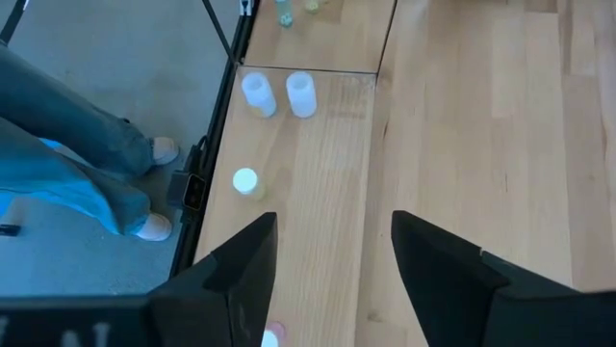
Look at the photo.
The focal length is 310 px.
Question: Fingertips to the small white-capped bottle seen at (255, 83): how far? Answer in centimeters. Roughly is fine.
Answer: approx. 29 centimeters

